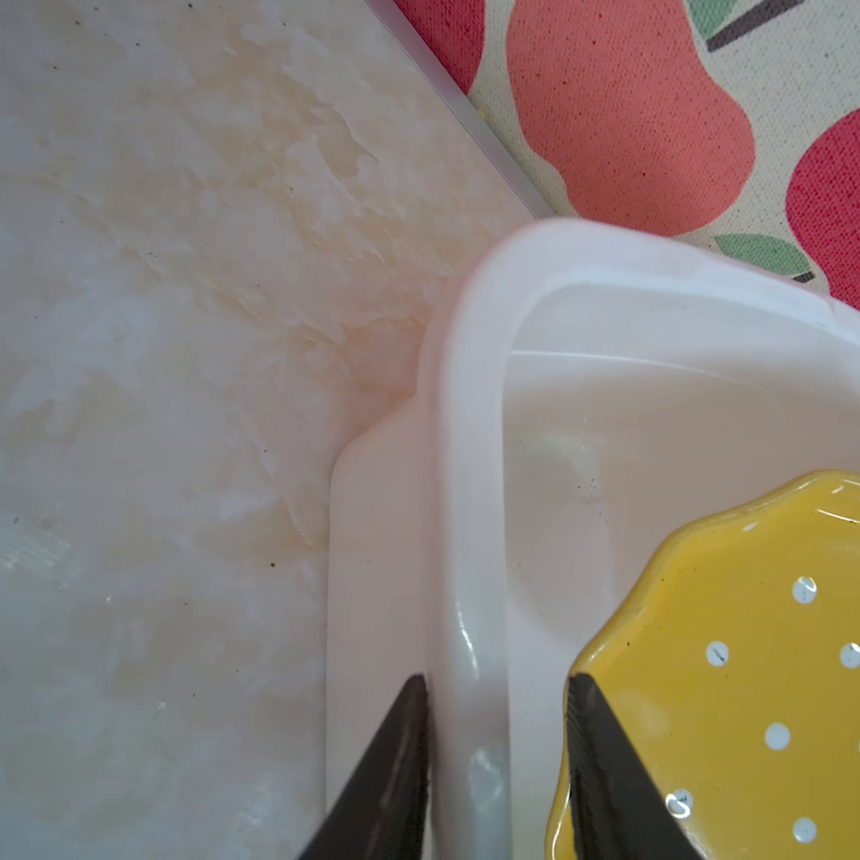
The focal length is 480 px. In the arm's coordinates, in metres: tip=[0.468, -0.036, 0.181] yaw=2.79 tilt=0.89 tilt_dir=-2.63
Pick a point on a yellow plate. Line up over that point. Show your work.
Yellow plate: at (857, 670)
Where the gripper would land: (277, 584)
Gap right in the picture ~ 0.120 m
Gap up in the picture ~ -0.014 m
Picture right, in the arm's axes = (cos(yaw), sin(yaw)) = (cos(2.79), sin(2.79)) = (-0.939, 0.344)
Picture up, in the arm's axes = (-sin(yaw), cos(yaw)) = (-0.344, -0.939)
Move = gap right * picture right + gap up * picture up = 0.120 * (-0.939, 0.344) + (-0.014) * (-0.344, -0.939) = (-0.108, 0.054) m
Target = tip + move = (0.468, -0.036) + (-0.108, 0.054) = (0.360, 0.018) m
Length of the move = sqrt((-0.108)**2 + 0.054**2) = 0.121 m
Lined up before the move (within 0.02 m)? 0.121 >= 0.02, so no
